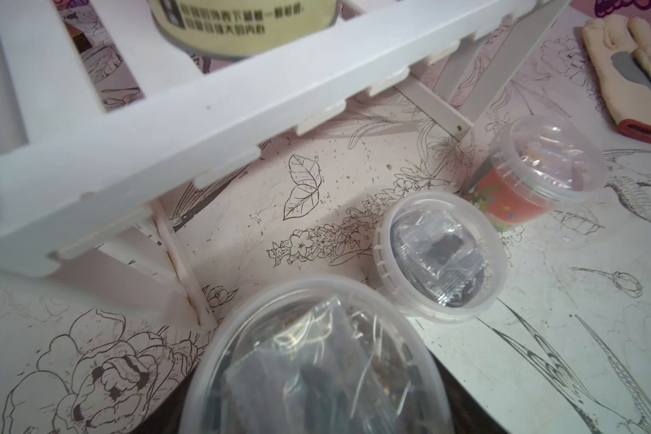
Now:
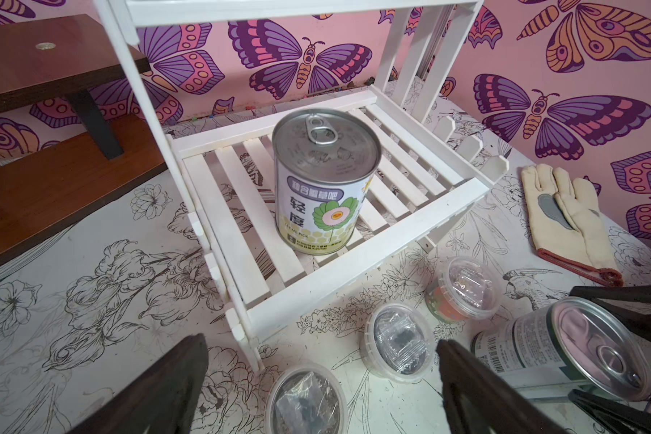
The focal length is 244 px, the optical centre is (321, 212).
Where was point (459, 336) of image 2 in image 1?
[517, 248]
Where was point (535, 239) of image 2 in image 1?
[613, 110]
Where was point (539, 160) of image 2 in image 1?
[602, 17]
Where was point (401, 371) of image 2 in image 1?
[446, 303]
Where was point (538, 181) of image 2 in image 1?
[609, 38]
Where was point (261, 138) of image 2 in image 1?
out of view
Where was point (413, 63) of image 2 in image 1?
out of view
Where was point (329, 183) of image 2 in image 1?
out of view
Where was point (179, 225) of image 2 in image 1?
hidden
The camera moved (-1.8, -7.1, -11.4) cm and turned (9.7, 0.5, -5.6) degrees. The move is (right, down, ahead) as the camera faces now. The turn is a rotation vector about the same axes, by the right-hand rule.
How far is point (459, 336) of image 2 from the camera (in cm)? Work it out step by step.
Same point in image 1: (517, 248)
Lens distortion: small, but non-square pixels can throw off triangulation
Estimated depth ≈ 31.2 cm
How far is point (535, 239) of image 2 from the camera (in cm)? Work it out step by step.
Same point in image 1: (613, 110)
Lens distortion: small, but non-square pixels can throw off triangulation
Estimated depth ≈ 41.1 cm
